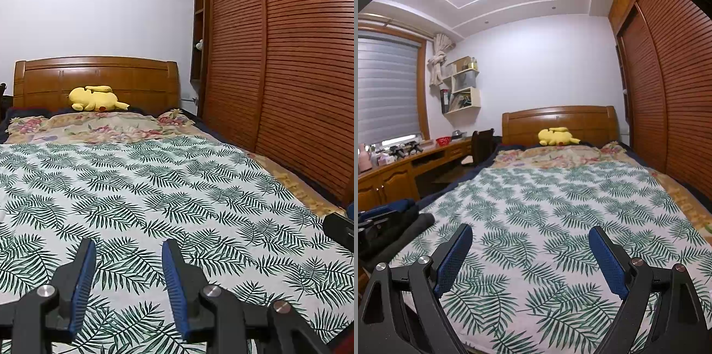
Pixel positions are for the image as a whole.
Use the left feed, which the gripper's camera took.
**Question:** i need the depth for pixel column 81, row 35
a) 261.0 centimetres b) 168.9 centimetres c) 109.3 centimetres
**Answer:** b

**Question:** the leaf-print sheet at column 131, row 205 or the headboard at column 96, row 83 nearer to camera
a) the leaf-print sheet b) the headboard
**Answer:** a

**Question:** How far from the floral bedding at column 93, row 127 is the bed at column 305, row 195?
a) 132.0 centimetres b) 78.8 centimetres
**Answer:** a

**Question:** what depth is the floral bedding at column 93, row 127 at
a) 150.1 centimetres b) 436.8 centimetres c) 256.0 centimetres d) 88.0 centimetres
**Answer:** a

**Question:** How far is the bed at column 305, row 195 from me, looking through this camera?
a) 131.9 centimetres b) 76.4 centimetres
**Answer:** b

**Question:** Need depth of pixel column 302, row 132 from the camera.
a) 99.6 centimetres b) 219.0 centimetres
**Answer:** a

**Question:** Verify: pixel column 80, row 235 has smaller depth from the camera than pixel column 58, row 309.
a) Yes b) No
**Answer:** b

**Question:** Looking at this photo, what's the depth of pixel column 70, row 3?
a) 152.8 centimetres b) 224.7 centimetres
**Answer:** a

